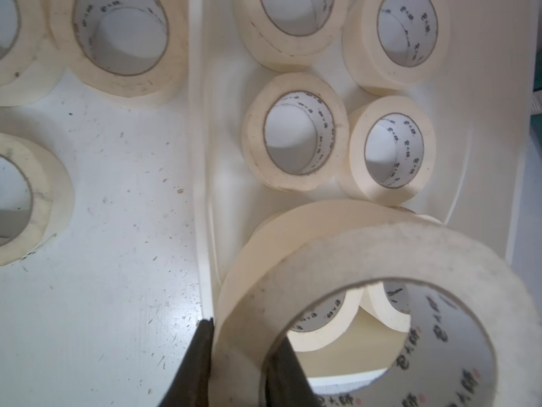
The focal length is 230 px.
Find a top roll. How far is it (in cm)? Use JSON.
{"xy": [286, 43], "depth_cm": 22.6}
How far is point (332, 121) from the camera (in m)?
0.242
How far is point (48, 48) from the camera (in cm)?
19.9
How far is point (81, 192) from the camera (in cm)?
23.9
